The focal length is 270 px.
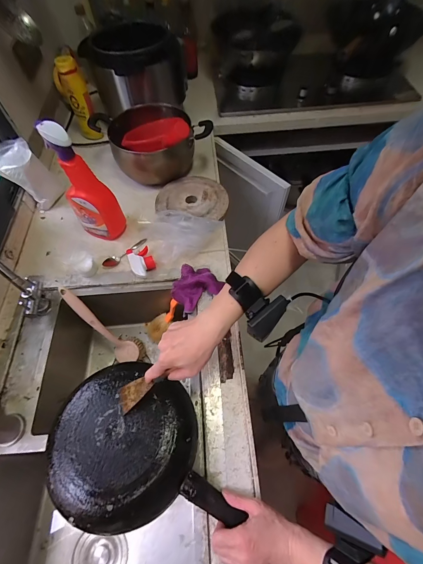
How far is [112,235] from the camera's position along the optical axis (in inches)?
27.82

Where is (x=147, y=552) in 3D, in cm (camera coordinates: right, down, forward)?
(-12.9, 54.6, 53.6)

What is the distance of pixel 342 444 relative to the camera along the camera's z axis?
0.30m

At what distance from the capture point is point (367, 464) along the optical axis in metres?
0.26

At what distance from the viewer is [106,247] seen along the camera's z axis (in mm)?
720

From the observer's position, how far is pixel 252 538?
0.37m

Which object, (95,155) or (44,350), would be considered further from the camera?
(95,155)

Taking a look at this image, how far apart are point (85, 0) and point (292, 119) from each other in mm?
931

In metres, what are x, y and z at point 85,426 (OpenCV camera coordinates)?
(-0.213, 0.243, 0.447)

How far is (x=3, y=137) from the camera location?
0.76 metres

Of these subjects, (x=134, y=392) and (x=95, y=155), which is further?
(x=95, y=155)

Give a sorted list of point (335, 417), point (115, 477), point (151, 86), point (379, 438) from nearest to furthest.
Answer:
1. point (379, 438)
2. point (335, 417)
3. point (115, 477)
4. point (151, 86)

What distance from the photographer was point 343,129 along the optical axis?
113.6 cm

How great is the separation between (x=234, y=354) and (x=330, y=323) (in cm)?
31.2

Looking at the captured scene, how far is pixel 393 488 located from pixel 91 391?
0.45 meters

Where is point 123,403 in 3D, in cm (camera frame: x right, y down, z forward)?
(-15.4, 21.0, 46.1)

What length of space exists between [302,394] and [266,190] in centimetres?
85.9

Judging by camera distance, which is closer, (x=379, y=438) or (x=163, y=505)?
(x=379, y=438)

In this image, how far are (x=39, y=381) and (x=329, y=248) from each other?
0.60 m

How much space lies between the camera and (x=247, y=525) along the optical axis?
387 millimetres

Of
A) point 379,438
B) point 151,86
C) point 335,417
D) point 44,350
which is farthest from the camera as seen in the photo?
point 151,86

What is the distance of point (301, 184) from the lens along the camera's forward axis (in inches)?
67.00

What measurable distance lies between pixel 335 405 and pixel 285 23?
1.53 metres
